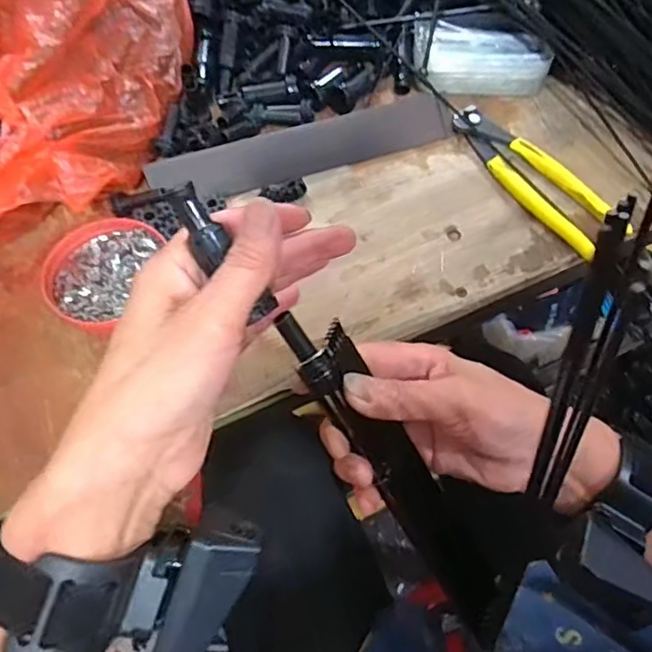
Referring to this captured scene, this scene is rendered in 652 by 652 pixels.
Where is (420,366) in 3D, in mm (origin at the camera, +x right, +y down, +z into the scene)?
(54, 21, 306)

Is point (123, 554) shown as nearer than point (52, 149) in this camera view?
Yes

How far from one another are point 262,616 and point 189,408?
288 millimetres

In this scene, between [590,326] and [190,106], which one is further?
[590,326]

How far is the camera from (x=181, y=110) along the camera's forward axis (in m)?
0.467

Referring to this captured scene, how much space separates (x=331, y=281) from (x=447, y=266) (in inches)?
3.38

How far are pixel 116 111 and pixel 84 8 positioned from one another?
2.62 inches

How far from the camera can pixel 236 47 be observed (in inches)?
19.28

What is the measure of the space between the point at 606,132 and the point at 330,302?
0.287m

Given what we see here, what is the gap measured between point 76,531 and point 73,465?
0.025 metres

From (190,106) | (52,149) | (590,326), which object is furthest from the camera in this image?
(590,326)

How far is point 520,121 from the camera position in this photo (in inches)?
18.63

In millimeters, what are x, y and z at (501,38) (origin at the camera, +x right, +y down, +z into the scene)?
(159, -258, 482)

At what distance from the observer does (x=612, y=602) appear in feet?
0.874

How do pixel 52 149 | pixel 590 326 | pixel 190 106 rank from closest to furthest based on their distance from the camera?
1. pixel 52 149
2. pixel 190 106
3. pixel 590 326

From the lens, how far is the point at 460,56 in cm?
48.7

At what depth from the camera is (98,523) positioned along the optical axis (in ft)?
0.729

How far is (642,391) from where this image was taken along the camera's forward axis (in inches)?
39.45

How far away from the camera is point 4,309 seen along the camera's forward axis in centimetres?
41.5

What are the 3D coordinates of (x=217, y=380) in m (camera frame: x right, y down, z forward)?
(-0.040, 0.021, 0.234)

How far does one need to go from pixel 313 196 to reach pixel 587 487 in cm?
28.6

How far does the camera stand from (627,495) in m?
0.288

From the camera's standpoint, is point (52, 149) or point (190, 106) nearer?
point (52, 149)
